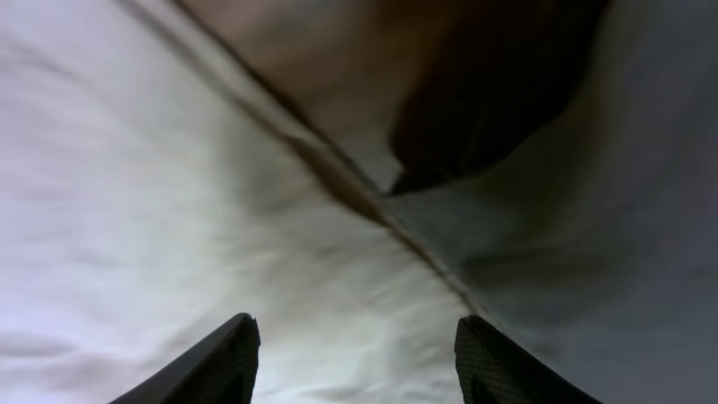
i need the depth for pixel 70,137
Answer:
That's 4.5 in.
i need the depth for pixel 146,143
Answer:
That's 4.4 in.
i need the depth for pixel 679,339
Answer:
That's 5.2 in.
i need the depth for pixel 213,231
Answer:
That's 5.2 in.
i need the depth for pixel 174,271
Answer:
That's 5.7 in.
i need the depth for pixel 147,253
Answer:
That's 5.5 in.
